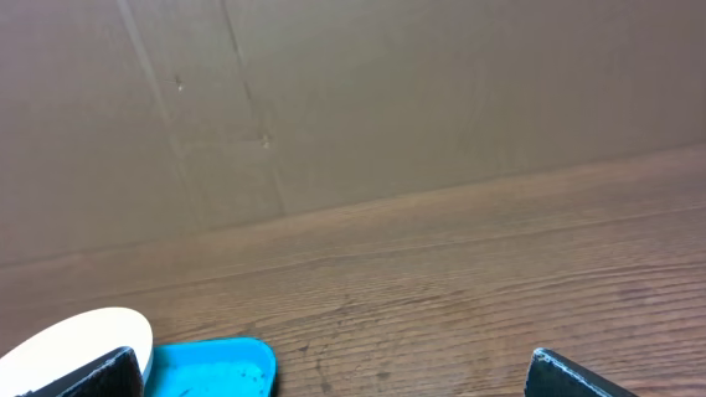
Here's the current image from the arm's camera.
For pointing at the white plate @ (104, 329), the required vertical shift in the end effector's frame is down.
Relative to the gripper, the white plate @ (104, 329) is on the left.
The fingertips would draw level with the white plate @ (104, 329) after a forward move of 10.2 inches.
